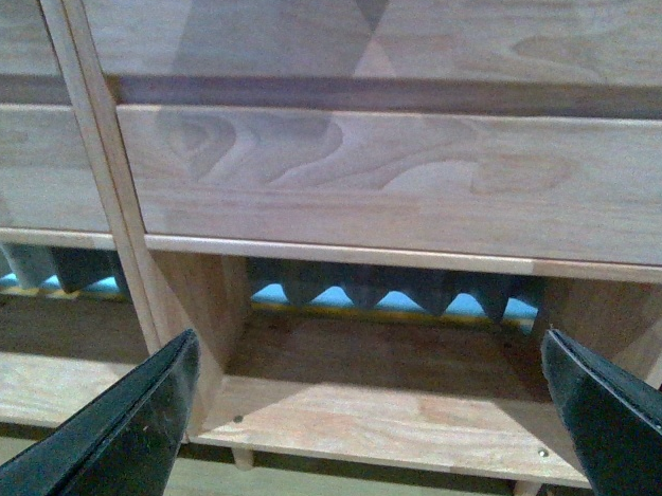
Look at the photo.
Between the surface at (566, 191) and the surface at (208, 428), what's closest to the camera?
surface at (566, 191)
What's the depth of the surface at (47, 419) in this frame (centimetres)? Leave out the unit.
62.9
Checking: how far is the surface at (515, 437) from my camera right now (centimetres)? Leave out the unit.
60.7
